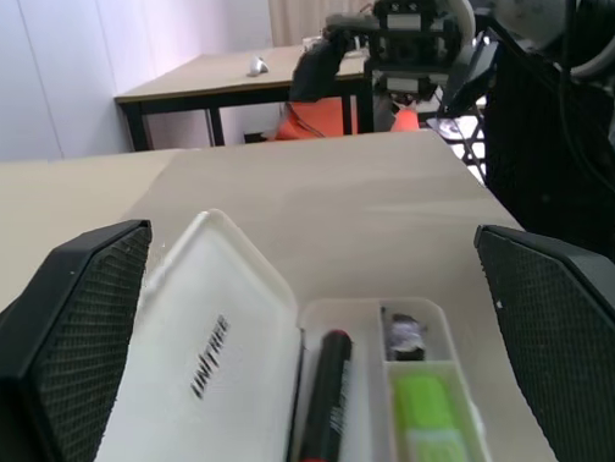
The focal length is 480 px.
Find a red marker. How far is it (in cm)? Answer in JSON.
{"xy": [319, 458], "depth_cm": 19.9}
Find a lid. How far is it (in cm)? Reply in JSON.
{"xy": [199, 424], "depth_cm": 19.3}
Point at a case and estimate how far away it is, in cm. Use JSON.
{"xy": [215, 388], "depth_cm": 21.1}
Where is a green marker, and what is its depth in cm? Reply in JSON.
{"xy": [437, 458], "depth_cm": 19.7}
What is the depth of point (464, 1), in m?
0.277
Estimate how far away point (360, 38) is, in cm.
30.4
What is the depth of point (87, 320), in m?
0.070
